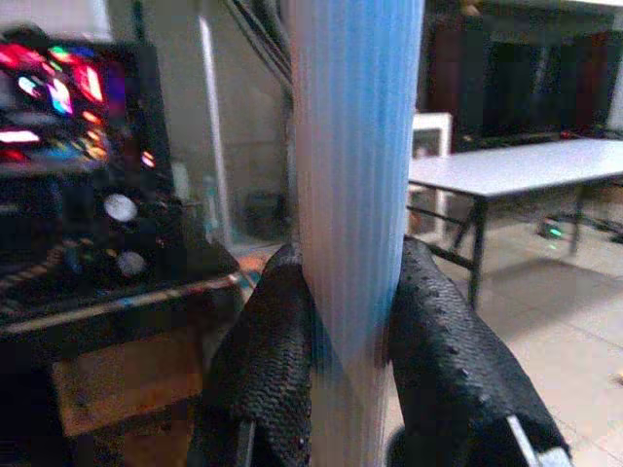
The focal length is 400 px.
Looking at this photo, is pixel column 121, row 425 farther from the camera than pixel column 384, row 209?
A. Yes
B. No
Answer: A
Now find how far pixel column 433, row 315 is from pixel column 121, row 425.
A. 418 millimetres
B. 898 millimetres
C. 1317 millimetres
D. 613 millimetres
Answer: B
I need to know: is pixel column 433, row 315 over 37 millimetres from the camera?
A. No
B. Yes
Answer: B
distance camera pixel column 69, row 60
A. 1519 millimetres
B. 684 millimetres
C. 1019 millimetres
D. 2264 millimetres
Answer: C
Give me the depth of pixel column 334, row 208.
A. 41 millimetres
B. 71 millimetres
C. 24 millimetres
Answer: B
